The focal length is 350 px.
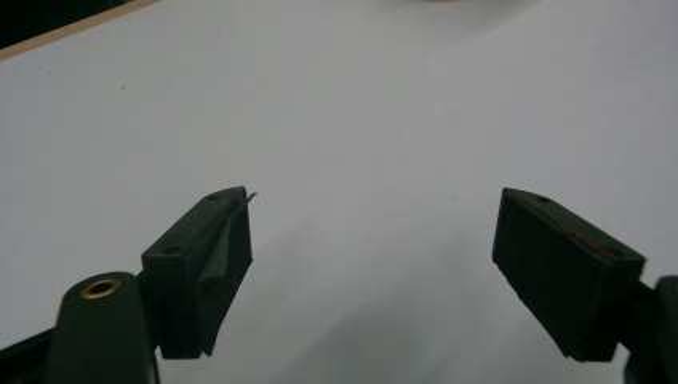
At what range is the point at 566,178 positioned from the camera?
0.164 meters

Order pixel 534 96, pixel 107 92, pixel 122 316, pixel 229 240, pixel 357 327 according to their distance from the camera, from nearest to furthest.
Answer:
pixel 122 316 → pixel 229 240 → pixel 357 327 → pixel 534 96 → pixel 107 92

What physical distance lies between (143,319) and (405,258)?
0.107 metres

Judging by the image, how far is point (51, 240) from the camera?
0.552 feet

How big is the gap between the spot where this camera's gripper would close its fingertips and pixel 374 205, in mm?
51

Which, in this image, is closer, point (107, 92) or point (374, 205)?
point (374, 205)

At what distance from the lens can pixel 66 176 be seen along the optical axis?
0.196 metres

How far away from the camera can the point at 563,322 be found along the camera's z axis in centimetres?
7.5

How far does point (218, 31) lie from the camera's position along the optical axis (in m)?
0.293

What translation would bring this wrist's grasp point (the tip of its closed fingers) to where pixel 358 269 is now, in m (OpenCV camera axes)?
(-0.001, 0.025, 0.031)

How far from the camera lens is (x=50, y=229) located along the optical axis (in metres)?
0.173

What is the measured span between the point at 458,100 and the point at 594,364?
14.8cm

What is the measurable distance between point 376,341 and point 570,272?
7.4cm

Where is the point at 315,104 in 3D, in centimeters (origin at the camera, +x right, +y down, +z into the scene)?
(-1.5, -5.4, 21.6)

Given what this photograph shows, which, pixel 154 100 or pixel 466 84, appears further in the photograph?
pixel 154 100

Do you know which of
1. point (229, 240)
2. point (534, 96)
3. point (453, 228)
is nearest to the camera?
point (229, 240)

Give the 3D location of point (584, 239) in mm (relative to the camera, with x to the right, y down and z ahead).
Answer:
(51, 10, 71)

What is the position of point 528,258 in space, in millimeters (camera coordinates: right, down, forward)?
(47, 16, 86)

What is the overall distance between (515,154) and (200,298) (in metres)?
0.164

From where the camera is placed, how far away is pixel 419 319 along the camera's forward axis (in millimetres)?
129

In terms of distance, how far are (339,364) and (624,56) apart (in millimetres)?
247

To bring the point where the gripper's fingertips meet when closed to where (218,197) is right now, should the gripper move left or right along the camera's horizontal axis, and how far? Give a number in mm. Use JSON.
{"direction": "left", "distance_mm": 42}

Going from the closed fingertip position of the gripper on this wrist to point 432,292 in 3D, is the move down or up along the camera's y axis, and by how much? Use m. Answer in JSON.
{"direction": "down", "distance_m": 0.031}

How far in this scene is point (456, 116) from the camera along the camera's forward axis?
19.8cm

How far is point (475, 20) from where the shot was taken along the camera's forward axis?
0.844 ft

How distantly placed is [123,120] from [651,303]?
0.867 ft

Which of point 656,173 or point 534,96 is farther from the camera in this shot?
point 534,96
